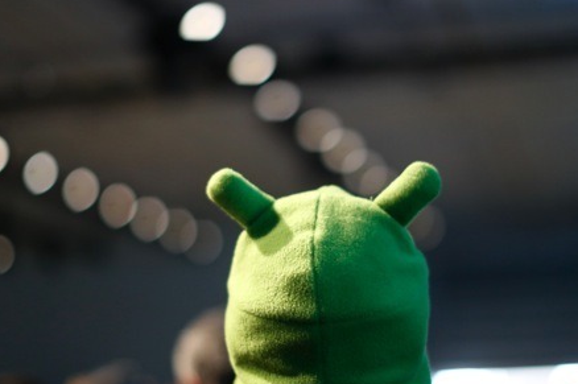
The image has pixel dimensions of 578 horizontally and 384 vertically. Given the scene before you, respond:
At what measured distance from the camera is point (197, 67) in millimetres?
10226

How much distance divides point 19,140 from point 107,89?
2.05m

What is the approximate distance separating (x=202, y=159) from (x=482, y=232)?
7192mm

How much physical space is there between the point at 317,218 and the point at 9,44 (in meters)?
9.23

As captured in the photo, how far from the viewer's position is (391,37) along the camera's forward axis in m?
10.3

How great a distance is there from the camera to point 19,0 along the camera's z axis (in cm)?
927

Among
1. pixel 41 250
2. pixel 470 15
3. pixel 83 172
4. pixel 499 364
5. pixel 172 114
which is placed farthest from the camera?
pixel 499 364

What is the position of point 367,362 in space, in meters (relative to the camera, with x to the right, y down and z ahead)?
(0.10, 0.22, 1.42)

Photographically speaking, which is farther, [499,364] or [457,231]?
[499,364]

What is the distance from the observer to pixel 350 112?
40.0 ft

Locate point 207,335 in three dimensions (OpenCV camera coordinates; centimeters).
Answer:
(-21, 37, 281)

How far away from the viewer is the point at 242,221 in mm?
1514

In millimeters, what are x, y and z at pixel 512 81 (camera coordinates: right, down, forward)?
(2306, -1143, 11200)

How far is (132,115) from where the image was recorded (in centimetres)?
1222

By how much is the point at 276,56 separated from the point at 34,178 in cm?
508

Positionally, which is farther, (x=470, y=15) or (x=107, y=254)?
(x=107, y=254)

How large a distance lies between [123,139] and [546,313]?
46.9 ft

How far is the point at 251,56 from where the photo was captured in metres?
10.4

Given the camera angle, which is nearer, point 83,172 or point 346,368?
point 346,368

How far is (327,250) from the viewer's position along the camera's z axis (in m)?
1.43

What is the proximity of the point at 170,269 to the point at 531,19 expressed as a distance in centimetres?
1004

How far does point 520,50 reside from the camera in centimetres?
1039

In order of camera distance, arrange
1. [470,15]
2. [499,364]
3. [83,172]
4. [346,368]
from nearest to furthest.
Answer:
1. [346,368]
2. [470,15]
3. [83,172]
4. [499,364]
